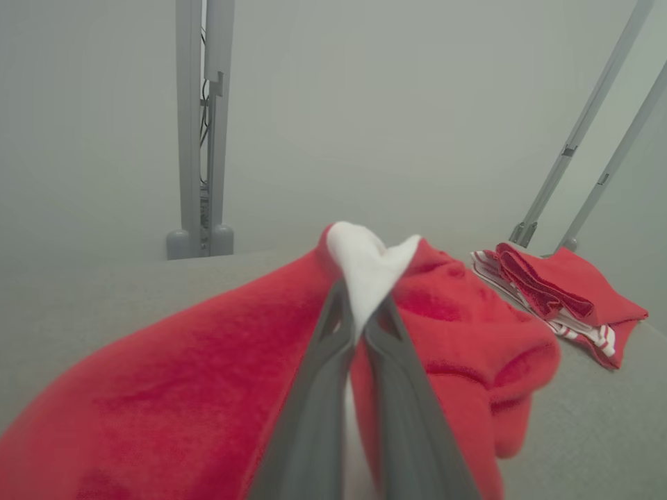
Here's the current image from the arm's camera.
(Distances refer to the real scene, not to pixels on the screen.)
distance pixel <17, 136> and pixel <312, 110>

About 0.414 m, straight-line.

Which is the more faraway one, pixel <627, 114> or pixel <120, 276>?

Pixel <627, 114>, by depth.

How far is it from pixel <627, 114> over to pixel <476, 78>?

roughly 0.500 m

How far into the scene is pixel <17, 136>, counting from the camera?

That's 0.465 m.

